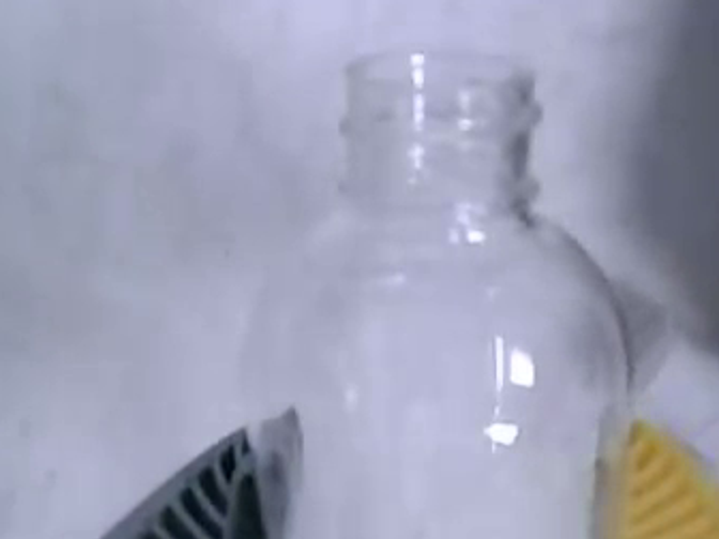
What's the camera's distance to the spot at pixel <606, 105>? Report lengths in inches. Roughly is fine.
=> Around 7 inches.
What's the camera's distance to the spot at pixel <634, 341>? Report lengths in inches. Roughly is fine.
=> Around 7 inches.
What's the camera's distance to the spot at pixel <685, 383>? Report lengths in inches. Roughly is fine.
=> Around 7 inches.
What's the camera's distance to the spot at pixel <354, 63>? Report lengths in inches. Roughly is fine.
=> Around 7 inches.
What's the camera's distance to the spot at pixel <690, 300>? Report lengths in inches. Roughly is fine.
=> Around 7 inches.
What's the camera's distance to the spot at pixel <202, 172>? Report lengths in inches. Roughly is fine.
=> Around 7 inches.
